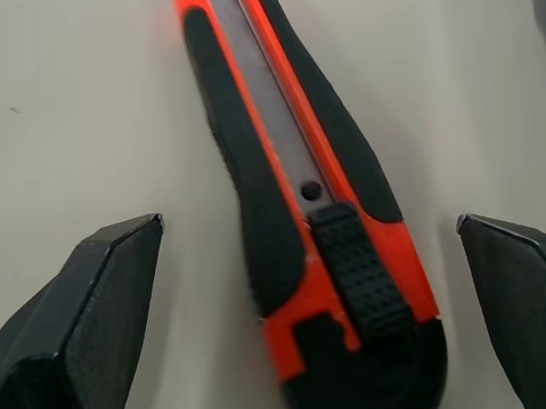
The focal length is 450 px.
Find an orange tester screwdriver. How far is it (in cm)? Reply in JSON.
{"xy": [341, 289], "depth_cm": 9.4}
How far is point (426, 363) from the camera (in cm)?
9.0
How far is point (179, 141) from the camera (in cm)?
12.2
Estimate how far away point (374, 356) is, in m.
0.089
